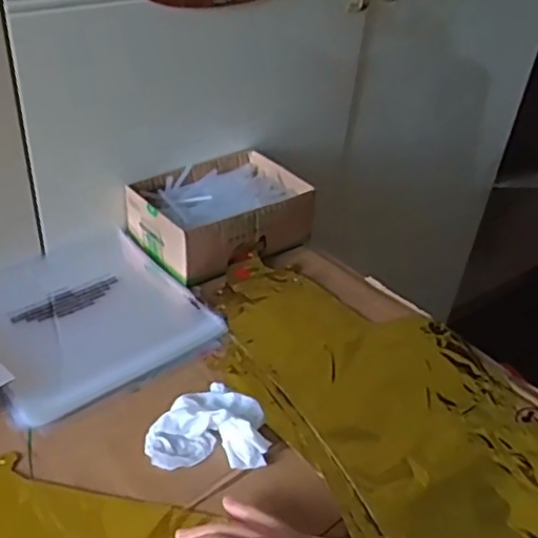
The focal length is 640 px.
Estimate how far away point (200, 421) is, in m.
0.508
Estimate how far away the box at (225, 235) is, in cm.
73.4
